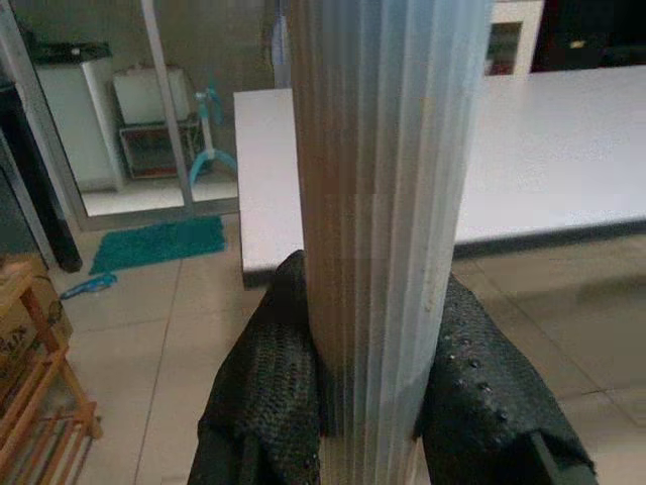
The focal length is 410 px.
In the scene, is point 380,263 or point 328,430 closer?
point 380,263

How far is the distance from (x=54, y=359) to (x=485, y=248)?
871 mm

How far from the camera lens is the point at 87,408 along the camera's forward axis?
2.967 feet

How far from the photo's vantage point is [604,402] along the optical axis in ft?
3.201

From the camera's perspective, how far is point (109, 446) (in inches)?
36.14

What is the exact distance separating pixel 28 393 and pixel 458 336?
0.968 meters

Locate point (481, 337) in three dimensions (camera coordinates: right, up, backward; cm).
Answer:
(2.4, -1.5, -6.2)

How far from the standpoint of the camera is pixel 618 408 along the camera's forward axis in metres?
0.958

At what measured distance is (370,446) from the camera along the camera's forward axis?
0.239ft

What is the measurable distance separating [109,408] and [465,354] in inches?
45.77

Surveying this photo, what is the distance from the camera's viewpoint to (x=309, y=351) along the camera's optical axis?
65 millimetres

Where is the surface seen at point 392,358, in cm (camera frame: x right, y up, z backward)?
(1.0, -1.8, -6.1)

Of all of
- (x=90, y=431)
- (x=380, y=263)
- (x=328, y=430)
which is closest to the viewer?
(x=380, y=263)

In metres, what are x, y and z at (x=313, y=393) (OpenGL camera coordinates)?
(-0.002, -0.023, -0.061)

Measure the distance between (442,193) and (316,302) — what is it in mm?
24

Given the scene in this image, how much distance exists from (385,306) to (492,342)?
1.9 cm

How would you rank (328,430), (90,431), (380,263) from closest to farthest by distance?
(380,263) → (328,430) → (90,431)

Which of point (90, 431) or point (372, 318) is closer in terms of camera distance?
point (372, 318)

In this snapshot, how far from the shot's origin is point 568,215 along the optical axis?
355 millimetres

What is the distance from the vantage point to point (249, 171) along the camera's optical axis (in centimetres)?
45.1

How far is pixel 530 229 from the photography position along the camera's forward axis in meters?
0.335

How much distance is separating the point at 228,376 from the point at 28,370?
1.099 meters
